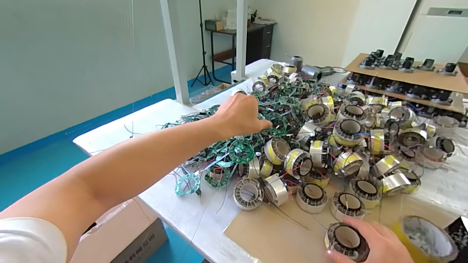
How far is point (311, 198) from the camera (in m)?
0.459
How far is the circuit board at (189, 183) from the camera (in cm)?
51.5
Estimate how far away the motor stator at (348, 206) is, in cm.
45.7
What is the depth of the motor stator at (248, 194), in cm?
47.1
